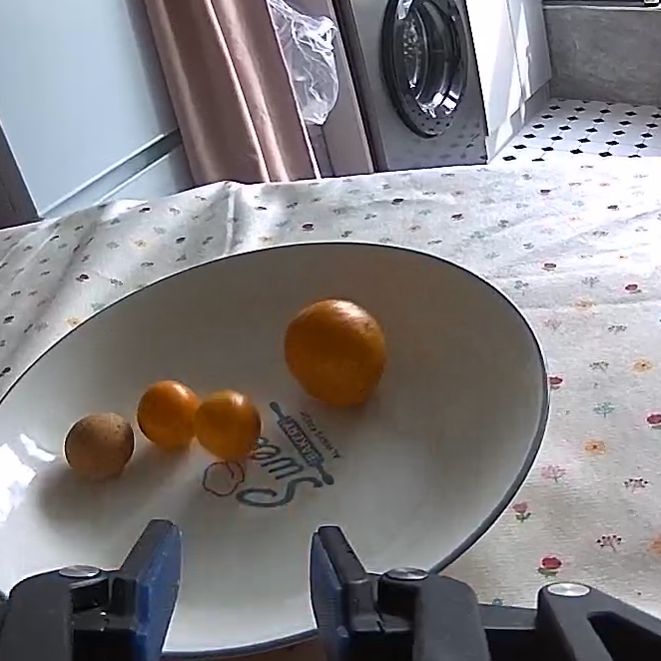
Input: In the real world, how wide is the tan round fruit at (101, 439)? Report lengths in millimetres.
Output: Approx. 27 millimetres
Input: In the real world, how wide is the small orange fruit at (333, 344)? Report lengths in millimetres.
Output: Approx. 39 millimetres
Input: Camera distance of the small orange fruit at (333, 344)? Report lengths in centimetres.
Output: Approx. 27.3 centimetres
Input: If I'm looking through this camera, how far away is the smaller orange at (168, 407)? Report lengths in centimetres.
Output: Approx. 28.0 centimetres
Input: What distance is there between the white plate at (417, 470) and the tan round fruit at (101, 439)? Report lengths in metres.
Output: Approx. 0.118 metres
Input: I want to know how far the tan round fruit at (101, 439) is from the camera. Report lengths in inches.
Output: Approx. 11.0 inches
